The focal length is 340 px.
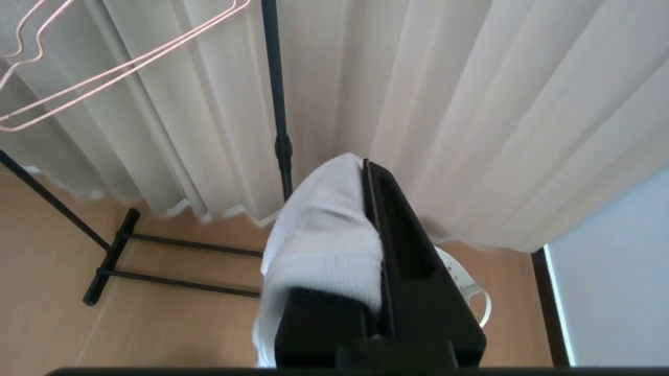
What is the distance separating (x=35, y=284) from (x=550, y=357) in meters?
1.970

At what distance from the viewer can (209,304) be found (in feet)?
4.239

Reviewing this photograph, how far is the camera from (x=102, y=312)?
1249 millimetres

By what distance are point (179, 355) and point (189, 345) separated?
0.147ft

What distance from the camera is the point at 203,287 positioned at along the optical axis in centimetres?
131.2

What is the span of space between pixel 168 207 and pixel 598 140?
1537mm

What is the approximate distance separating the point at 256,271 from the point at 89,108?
0.800m

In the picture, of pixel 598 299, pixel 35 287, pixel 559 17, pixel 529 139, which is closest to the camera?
pixel 559 17

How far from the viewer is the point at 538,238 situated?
4.450ft

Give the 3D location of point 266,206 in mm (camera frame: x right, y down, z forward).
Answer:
(-273, 70, 1397)

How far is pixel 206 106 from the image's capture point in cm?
101.0

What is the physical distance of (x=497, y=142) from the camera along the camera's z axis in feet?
3.079

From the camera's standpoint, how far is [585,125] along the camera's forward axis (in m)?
0.849

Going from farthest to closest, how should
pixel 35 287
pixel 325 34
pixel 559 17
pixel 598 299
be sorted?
pixel 35 287 → pixel 598 299 → pixel 325 34 → pixel 559 17

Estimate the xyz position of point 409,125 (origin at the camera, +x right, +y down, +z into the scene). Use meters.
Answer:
(0.215, -0.178, 0.955)

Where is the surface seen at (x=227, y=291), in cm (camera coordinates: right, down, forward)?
(-40.7, 39.8, 131.2)

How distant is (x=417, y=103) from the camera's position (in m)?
0.882

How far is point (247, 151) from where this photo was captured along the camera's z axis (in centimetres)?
110.9

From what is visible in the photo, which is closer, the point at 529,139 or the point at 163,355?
the point at 529,139

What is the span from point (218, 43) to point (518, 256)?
4.714ft

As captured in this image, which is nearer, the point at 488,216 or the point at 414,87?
the point at 414,87

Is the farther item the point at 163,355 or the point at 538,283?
the point at 538,283

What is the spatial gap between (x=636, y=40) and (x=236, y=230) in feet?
4.534
